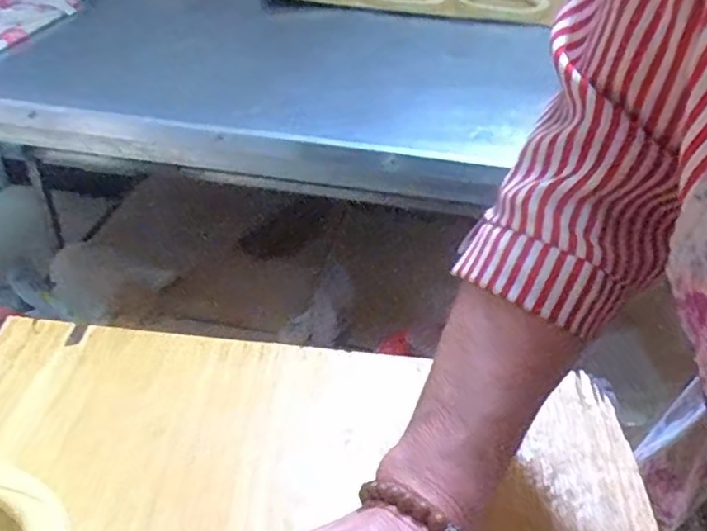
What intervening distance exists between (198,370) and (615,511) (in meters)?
0.28

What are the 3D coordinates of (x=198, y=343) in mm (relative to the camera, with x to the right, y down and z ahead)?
(-112, 56, 454)

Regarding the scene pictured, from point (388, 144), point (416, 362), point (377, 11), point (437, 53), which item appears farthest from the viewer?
point (377, 11)

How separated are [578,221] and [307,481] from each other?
212 millimetres

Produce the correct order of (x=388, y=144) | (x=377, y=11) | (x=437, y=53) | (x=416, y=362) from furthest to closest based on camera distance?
1. (x=377, y=11)
2. (x=437, y=53)
3. (x=388, y=144)
4. (x=416, y=362)

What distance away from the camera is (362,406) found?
419mm

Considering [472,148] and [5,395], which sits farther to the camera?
[472,148]

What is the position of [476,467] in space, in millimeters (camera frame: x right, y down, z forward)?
(53, 88, 274)

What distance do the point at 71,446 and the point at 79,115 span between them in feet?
1.58

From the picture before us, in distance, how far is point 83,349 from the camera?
442 millimetres

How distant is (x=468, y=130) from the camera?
737mm

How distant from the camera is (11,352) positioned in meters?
0.44

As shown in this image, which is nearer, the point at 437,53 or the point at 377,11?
the point at 437,53

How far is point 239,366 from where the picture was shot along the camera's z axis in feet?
1.45

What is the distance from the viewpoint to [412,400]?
426 millimetres

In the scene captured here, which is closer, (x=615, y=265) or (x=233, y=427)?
(x=615, y=265)

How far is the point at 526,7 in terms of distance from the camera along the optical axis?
1.17 m

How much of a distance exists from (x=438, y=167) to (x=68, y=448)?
0.48m

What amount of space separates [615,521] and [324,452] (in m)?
0.17

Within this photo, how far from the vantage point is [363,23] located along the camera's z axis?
42.03 inches

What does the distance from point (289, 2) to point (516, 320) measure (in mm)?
932

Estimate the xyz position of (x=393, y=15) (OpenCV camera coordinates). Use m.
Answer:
(0.068, -0.422, 1.102)

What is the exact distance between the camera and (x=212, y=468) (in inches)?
14.57
